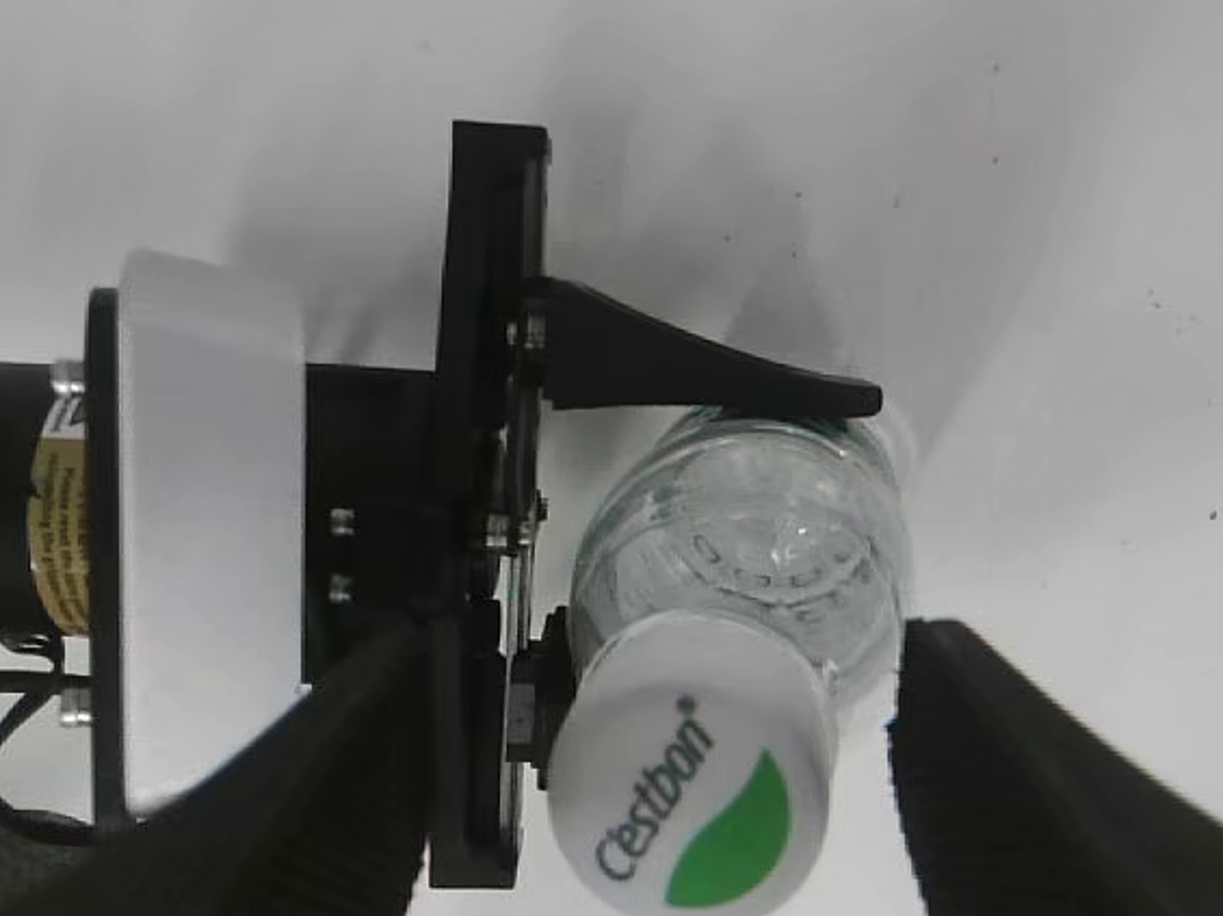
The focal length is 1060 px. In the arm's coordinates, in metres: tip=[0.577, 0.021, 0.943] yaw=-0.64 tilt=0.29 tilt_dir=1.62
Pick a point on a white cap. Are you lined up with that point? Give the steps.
White cap: at (693, 759)
Going straight down, the gripper lands at: (666, 703)
Error right in the image ≈ 0.005 m
Error up in the image ≈ -0.003 m
Image right, in the arm's axes = (cos(yaw), sin(yaw)) = (cos(-0.64), sin(-0.64)) = (0.802, -0.597)
Image up, in the arm's axes = (-sin(yaw), cos(yaw)) = (0.597, 0.802)
Move = error right × image right + error up × image up = 0.005 × (0.802, -0.597) + (-0.003) × (0.597, 0.802) = (0.002, -0.005) m
Goal = tip + move = (0.577, 0.021) + (0.002, -0.005) = (0.579, 0.016) m
Distance to move = √(0.002² + (-0.005)²) = 0.005 m
Lined up (within 0.02 m)? 0.005 < 0.02, so yes
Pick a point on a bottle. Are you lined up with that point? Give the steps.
Bottle: at (741, 590)
Going straight down, the gripper lands at: (666, 703)
Error right in the image ≈ 0.004 m
Error up in the image ≈ -0.001 m
Image right, in the arm's axes = (cos(yaw), sin(yaw)) = (cos(-0.64), sin(-0.64)) = (0.802, -0.597)
Image up, in the arm's axes = (-sin(yaw), cos(yaw)) = (0.597, 0.802)
Move = error right × image right + error up × image up = 0.004 × (0.802, -0.597) + (-0.001) × (0.597, 0.802) = (0.003, -0.003) m
Goal = tip + move = (0.577, 0.021) + (0.003, -0.003) = (0.580, 0.018) m
Distance to move = √(0.003² + (-0.003)²) = 0.004 m
Lined up (within 0.02 m)? 0.004 < 0.02, so yes
